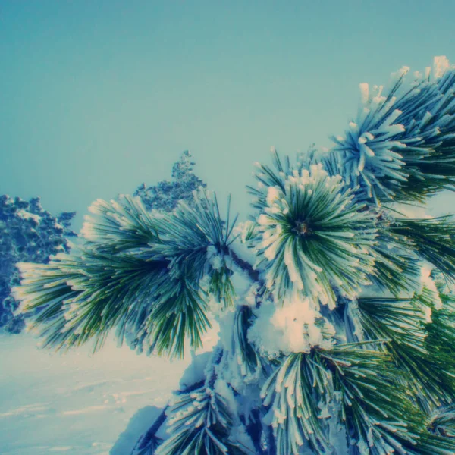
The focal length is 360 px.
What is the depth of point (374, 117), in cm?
33.6
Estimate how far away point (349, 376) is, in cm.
35.2
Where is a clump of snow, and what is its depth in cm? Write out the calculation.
Location: (290, 327)
Edge pixels: (248, 331), (332, 325)
Size in the image = sqrt((332 - 248)**2 + (331 - 325)**2) = 84 px
Physical size ~ 8.5 cm
Distance from the camera = focal length * physical size / size in the image = 360 * 8.5 / 84 = 36.4 cm
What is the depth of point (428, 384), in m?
0.366
